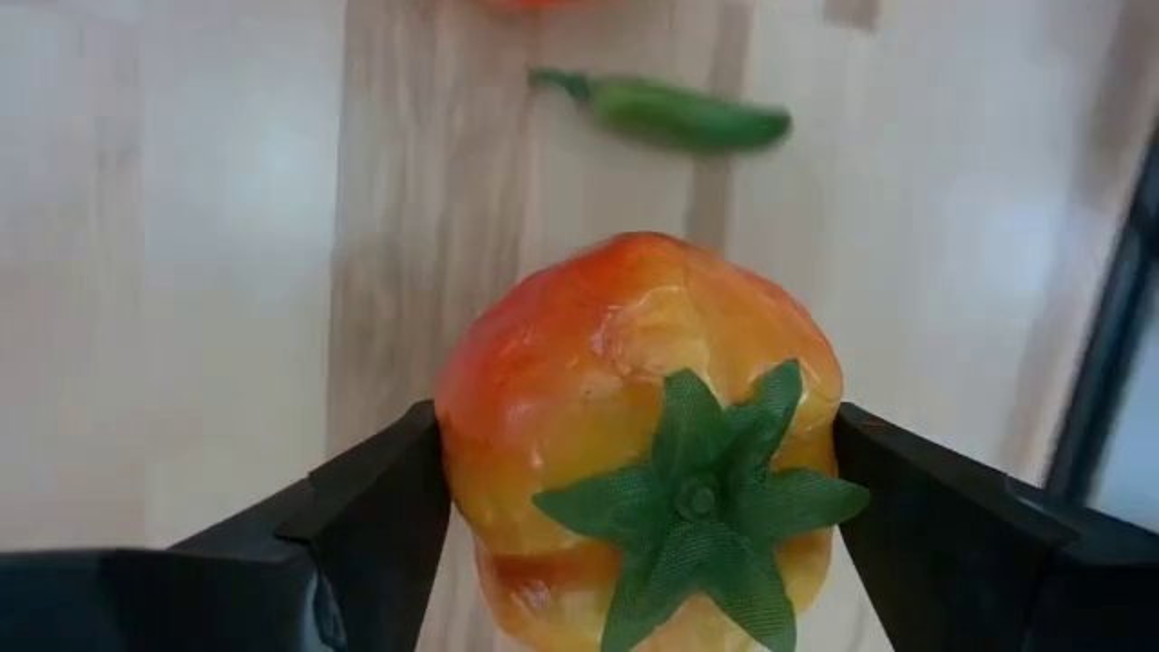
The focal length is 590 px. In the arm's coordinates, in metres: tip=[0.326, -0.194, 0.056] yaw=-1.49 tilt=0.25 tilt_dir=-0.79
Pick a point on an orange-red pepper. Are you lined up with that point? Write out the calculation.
Orange-red pepper: pixel (632, 417)
Where the gripper would land: (639, 434)
Gap right in the image ≈ -0.007 m
Gap up in the image ≈ 0.012 m
Image right, in the arm's axes = (cos(yaw), sin(yaw)) = (cos(-1.49), sin(-1.49)) = (0.081, -0.997)
Image up, in the arm's axes = (-sin(yaw), cos(yaw)) = (0.997, 0.081)
Move = gap right × image right + gap up × image up = -0.007 × (0.081, -0.997) + 0.012 × (0.997, 0.081) = (0.011, 0.008) m
New position = tip + move = (0.326, -0.194) + (0.011, 0.008) = (0.337, -0.186) m
Length of the move = √(0.011² + 0.008²) = 0.014 m
Lined up (within 0.02 m)? 0.014 < 0.02, so yes
